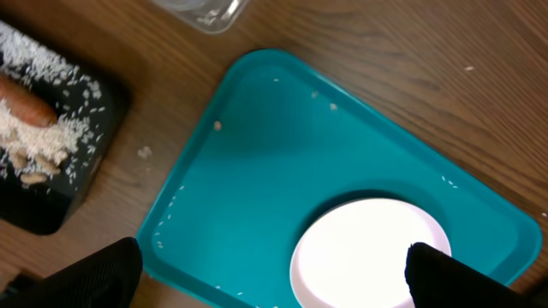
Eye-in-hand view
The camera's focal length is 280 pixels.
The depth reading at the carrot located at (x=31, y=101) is 26.9 cm.
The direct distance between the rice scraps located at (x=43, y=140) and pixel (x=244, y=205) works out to 22.4 cm.
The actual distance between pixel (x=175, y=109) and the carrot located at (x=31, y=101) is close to 13.5 cm.
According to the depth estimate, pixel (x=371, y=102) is 28.9 cm from the camera.
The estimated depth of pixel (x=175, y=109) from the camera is 29.3 cm.
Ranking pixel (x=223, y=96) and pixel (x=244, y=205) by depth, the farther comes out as pixel (x=244, y=205).
